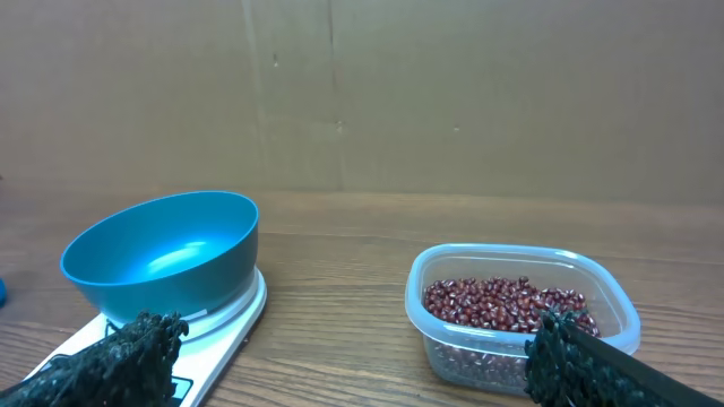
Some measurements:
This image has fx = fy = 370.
Q1. Along the approach direction, how far is the beans at (505, 304) past the fingertips? Reply in plain English.
A1. The fingertips would draw even with the beans at (505, 304) after a forward move of 16.5 cm.

Q2. Project the fingertip-to-scale at (215, 328) vector onto the approach axis: how long is it? Reply in plain English.
A2. The remaining forward travel before the fingers are even with the scale at (215, 328) is 17.5 cm.

Q3. sideways move needed to align with the scale at (215, 328)? Reply in plain English.
A3. To line the gripper up with the scale at (215, 328), it needs to move 12.8 cm to the left.

Q4. Relative to the gripper, is the beans at (505, 304) on the left? Answer yes or no.
A4. no

